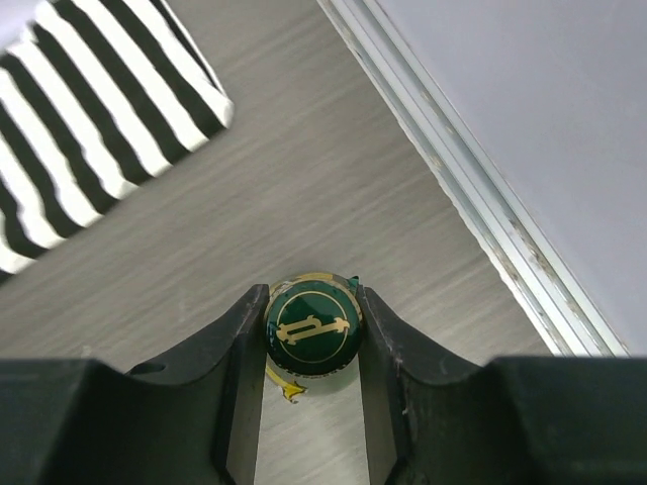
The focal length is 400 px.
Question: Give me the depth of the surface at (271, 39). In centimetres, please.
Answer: 35.8

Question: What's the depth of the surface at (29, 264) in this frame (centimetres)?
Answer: 34.7

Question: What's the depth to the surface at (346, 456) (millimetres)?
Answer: 301

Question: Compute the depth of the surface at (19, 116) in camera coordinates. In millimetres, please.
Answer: 363

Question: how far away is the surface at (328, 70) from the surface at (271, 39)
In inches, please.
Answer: 2.4

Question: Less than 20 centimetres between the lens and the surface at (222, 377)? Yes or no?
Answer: Yes

